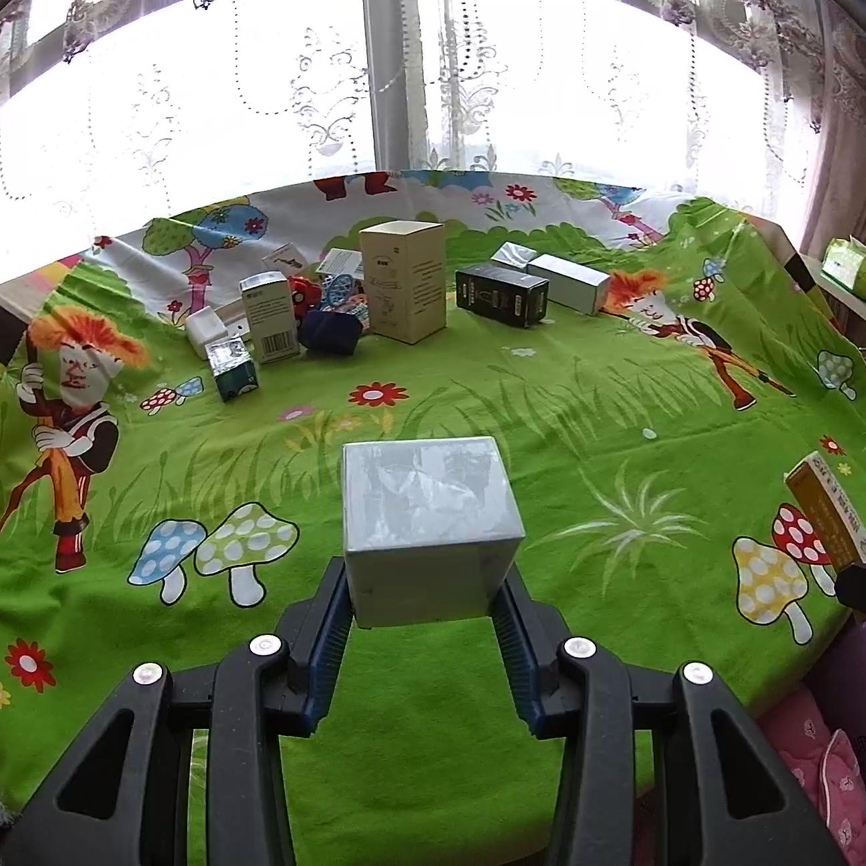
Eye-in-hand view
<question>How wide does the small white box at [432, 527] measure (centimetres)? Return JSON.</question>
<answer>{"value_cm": 4}</answer>
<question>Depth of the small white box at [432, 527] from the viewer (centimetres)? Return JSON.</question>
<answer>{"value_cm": 9}</answer>
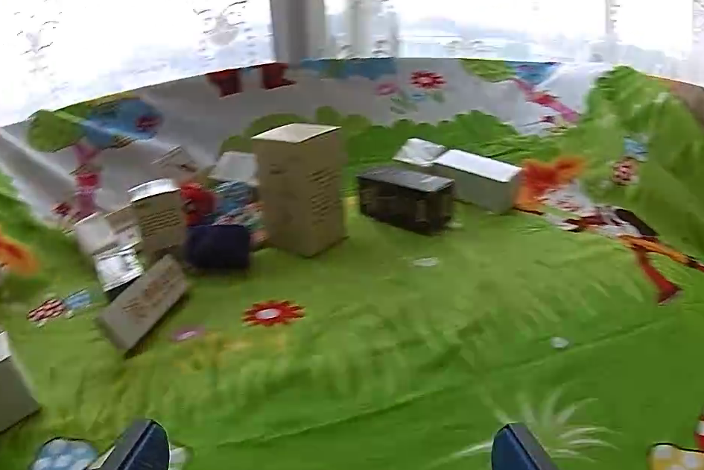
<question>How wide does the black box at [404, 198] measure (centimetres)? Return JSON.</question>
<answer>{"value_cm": 5}</answer>
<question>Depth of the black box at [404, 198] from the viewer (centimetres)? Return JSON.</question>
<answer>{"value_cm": 39}</answer>
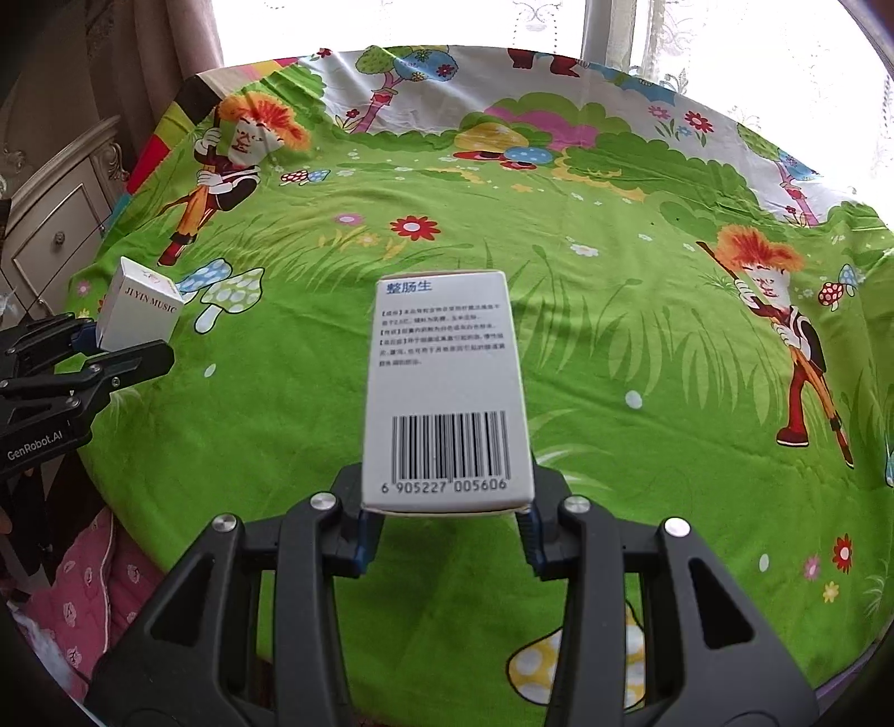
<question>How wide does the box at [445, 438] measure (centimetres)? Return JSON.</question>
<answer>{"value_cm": 4}</answer>
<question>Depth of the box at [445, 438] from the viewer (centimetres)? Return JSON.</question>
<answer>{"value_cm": 8}</answer>
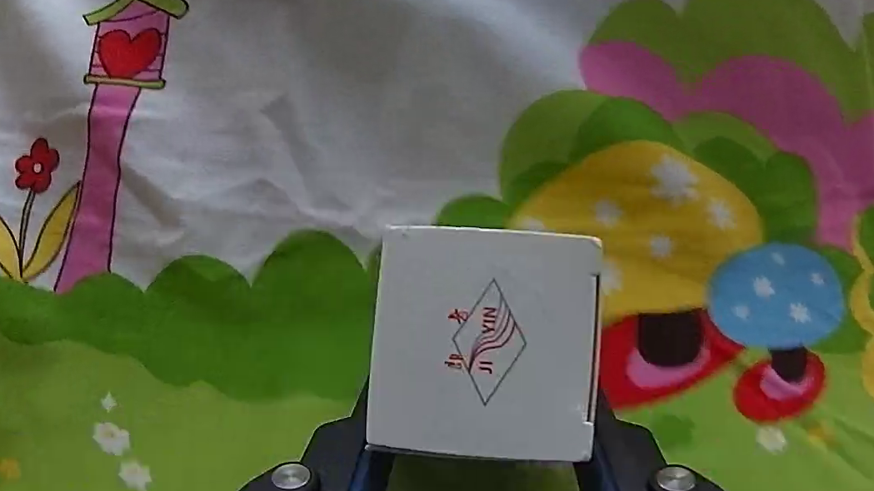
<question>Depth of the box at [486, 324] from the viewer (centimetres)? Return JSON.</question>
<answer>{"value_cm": 9}</answer>
